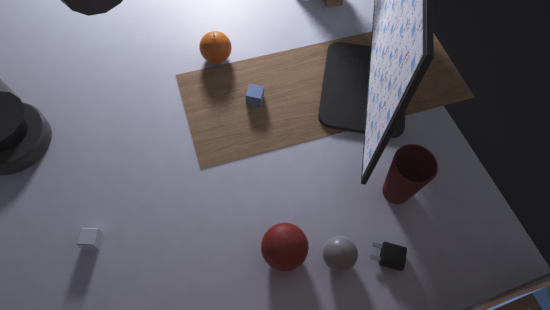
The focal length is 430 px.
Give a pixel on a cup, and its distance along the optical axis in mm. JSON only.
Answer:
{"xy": [412, 169], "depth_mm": 750}

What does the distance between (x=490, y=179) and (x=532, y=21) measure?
4.608 ft

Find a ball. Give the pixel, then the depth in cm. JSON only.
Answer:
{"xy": [340, 253], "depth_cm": 67.0}

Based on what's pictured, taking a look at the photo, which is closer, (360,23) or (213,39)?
(213,39)

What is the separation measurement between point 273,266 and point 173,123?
34.4cm

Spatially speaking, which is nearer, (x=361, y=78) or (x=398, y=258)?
(x=398, y=258)

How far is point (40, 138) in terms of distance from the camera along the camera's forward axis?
0.771 meters

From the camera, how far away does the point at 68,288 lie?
68.4 cm

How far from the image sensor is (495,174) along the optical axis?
1.494 m

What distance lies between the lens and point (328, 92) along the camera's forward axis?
2.855 ft

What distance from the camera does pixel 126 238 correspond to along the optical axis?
726mm

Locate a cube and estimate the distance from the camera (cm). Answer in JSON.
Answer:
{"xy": [255, 95], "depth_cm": 83.6}

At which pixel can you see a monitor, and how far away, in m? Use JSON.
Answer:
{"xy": [387, 79], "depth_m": 0.617}

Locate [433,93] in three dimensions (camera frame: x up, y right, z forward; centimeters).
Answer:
(12.6, 32.6, 89.1)

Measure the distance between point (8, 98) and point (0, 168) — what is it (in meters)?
0.152

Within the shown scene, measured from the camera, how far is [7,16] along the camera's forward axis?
3.116 ft

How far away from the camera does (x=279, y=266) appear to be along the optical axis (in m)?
0.664

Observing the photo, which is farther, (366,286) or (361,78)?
(361,78)

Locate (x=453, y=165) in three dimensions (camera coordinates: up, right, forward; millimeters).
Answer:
(-20, 336, 814)

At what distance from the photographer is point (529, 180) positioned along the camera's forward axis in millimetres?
1489

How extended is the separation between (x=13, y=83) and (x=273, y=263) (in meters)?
0.639
